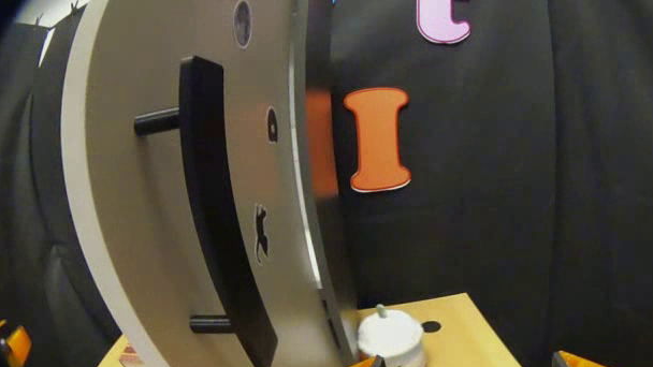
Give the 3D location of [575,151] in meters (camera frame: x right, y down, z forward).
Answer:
(0.742, -0.126, 0.832)

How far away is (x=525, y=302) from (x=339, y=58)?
3.729 feet

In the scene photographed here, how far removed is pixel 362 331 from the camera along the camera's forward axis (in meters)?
0.67

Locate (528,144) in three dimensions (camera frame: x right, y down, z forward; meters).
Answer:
(0.630, -0.154, 0.935)

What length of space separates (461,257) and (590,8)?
102.4cm

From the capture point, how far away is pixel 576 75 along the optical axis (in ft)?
2.60

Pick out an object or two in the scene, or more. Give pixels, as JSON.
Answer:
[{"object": "grey cabinet door", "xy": [141, 165]}]

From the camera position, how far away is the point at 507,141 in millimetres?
943

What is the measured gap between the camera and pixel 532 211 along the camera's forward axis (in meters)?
0.96

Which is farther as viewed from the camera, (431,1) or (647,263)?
(431,1)

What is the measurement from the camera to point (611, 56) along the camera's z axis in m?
0.64

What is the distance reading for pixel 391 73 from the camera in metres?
0.94

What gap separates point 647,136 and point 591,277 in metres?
0.53

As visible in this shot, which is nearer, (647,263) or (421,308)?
(647,263)

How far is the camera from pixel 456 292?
102.5 cm

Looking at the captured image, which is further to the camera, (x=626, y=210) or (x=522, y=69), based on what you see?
(x=522, y=69)

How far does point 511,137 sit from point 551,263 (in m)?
0.56

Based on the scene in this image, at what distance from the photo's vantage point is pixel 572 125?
83.3cm
